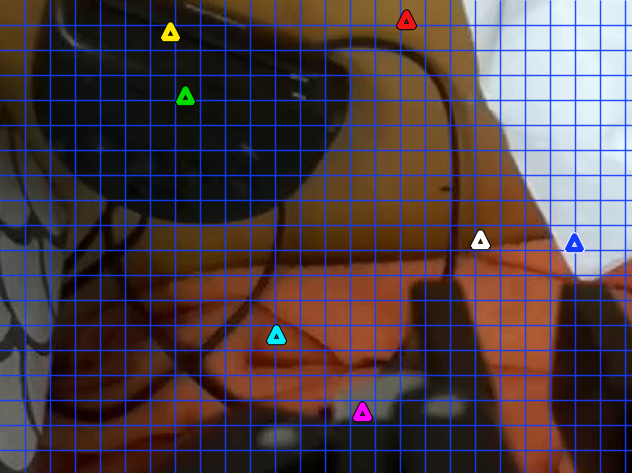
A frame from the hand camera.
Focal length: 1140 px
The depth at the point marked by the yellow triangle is three hundred fifty millimetres.
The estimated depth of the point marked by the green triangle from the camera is three hundred forty-four millimetres.
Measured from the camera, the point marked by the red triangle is three hundred seventy-seven millimetres away.
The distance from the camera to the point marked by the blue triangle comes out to four hundred one millimetres.
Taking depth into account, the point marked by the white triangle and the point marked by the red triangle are one hundred ten millimetres apart.
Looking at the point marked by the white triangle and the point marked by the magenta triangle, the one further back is the point marked by the white triangle.
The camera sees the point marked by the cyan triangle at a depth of four hundred forty millimetres.
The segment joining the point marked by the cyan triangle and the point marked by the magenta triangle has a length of three hundred three millimetres.
